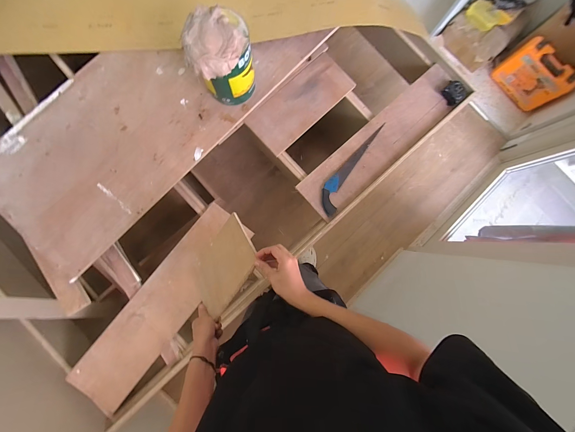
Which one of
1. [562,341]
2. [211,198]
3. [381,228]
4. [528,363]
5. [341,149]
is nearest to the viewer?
[562,341]

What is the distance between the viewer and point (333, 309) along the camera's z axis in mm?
447

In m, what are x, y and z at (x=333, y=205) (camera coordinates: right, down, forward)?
(0.189, -0.041, 1.005)

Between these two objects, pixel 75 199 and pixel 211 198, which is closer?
pixel 75 199

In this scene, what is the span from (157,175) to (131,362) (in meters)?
0.681

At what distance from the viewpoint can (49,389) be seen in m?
0.830

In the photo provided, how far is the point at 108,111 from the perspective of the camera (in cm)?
82.7

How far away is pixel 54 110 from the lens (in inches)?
32.37

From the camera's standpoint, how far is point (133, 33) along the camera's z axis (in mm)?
883

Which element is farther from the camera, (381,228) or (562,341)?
(381,228)

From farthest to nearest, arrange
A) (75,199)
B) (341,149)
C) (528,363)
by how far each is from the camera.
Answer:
(341,149)
(75,199)
(528,363)

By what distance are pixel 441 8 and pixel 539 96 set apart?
0.754 metres

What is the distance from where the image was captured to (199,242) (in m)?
0.969

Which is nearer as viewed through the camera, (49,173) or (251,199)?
(49,173)

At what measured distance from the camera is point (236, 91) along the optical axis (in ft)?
2.551

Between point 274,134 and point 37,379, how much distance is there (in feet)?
3.896

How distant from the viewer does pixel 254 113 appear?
1011 millimetres

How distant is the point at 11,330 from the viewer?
31.75 inches

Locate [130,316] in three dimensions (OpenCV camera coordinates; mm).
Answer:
(-572, 365, 899)

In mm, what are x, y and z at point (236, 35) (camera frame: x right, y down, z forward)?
(-133, -471, 643)

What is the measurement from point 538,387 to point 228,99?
3.672 feet

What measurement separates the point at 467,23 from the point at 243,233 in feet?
5.577

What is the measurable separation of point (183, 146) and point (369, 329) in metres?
0.765
